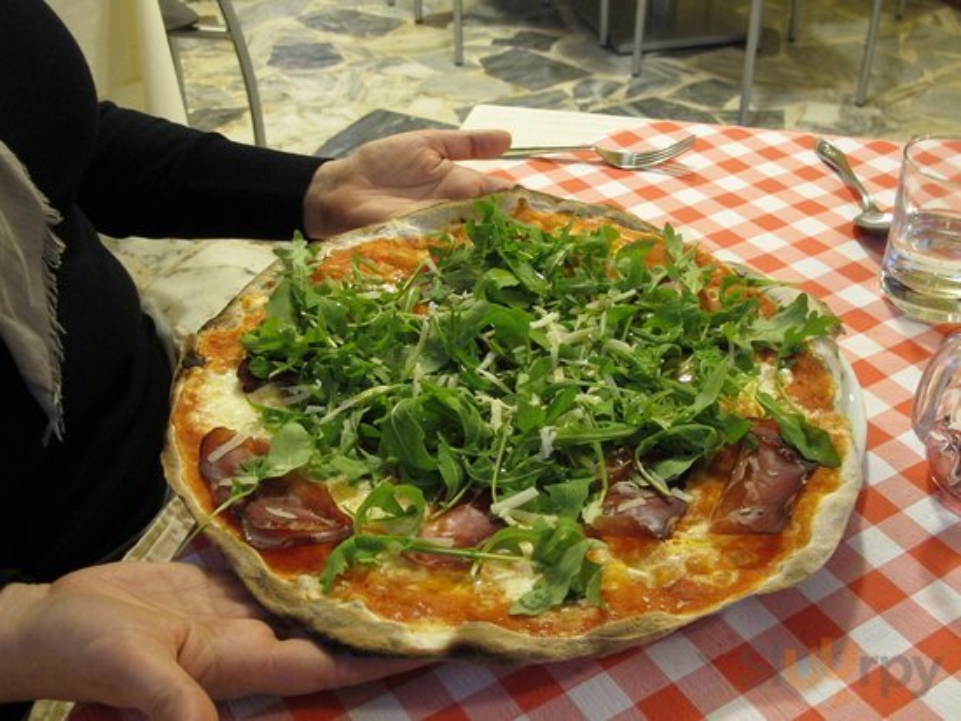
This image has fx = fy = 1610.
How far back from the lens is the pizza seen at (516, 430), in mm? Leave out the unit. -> 844
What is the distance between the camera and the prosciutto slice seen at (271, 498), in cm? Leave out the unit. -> 81.9
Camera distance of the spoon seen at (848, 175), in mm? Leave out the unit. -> 1113
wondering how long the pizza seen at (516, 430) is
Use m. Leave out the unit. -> 0.356
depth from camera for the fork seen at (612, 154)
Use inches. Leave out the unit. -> 45.2
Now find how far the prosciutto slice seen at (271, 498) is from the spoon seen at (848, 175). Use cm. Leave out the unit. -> 50.6
